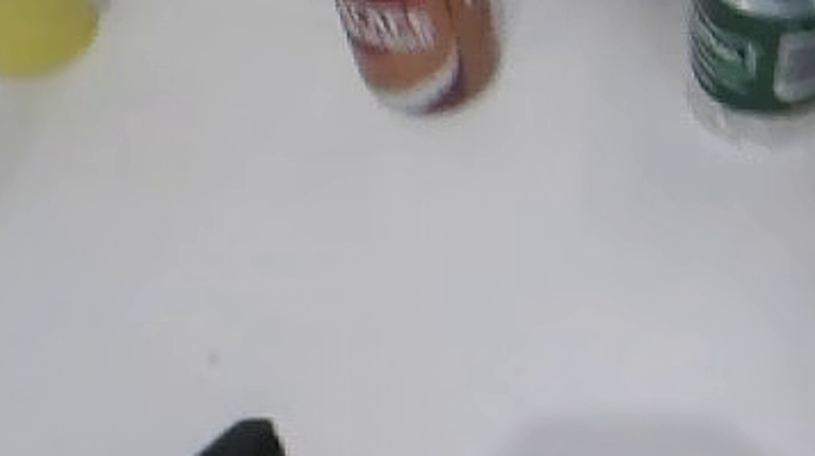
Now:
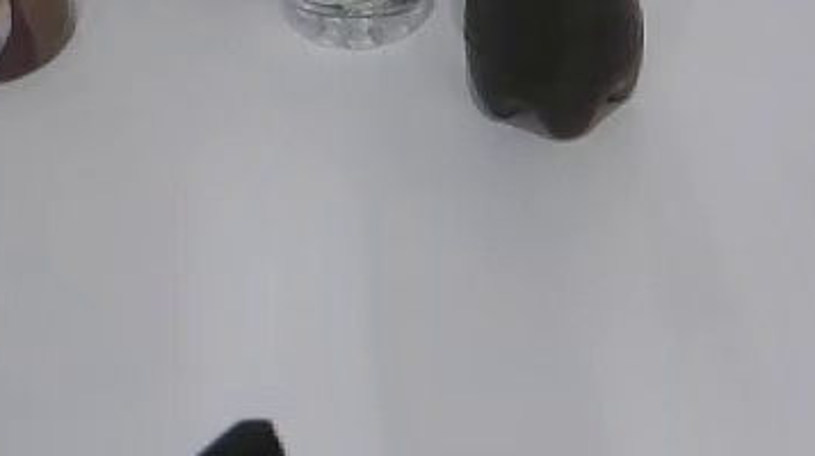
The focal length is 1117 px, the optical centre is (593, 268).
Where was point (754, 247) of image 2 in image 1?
out of view
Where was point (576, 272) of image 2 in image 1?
out of view
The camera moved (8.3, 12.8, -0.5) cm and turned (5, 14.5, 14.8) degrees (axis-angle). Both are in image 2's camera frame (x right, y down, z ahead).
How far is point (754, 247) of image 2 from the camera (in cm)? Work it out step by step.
Match in image 1: out of view, so can't triangulate
Estimated depth ≈ 37.6 cm
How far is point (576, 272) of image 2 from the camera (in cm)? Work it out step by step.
Match in image 1: out of view, so can't triangulate
Estimated depth ≈ 36.9 cm
